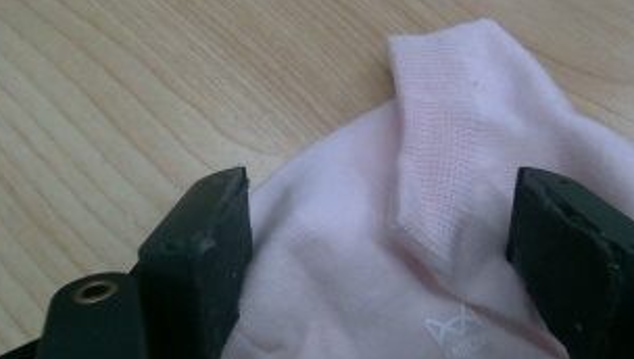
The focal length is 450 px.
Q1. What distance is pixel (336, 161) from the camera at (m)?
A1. The camera is 0.101 m from pixel (336, 161).

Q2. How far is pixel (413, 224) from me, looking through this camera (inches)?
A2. It's 3.5 in away.

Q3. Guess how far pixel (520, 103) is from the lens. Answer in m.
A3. It's about 0.111 m away.

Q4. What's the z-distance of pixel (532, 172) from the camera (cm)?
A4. Maybe 8.3 cm.

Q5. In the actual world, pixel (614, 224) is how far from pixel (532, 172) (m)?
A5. Somewhere around 0.020 m.

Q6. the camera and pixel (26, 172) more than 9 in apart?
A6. nope

